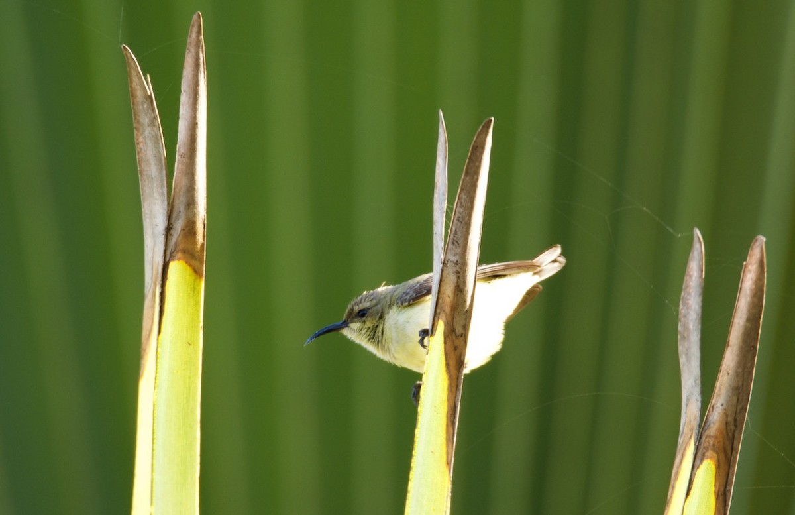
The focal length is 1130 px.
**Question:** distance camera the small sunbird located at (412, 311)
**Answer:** 42.3 cm.

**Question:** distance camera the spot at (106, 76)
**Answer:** 40.4 cm.

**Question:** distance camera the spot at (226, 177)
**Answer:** 41.8 cm.

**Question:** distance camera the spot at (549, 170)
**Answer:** 41.6 cm.

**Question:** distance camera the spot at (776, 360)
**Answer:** 42.2 cm.

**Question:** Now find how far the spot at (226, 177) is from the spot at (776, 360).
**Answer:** 21.6 cm.

